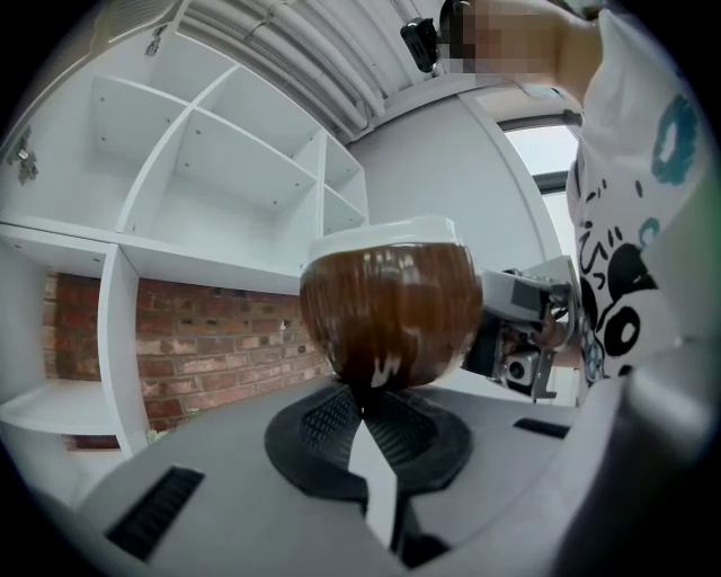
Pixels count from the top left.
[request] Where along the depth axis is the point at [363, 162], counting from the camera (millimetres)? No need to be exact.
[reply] 1233
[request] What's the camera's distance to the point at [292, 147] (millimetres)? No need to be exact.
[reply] 595
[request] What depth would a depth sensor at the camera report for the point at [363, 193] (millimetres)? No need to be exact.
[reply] 753
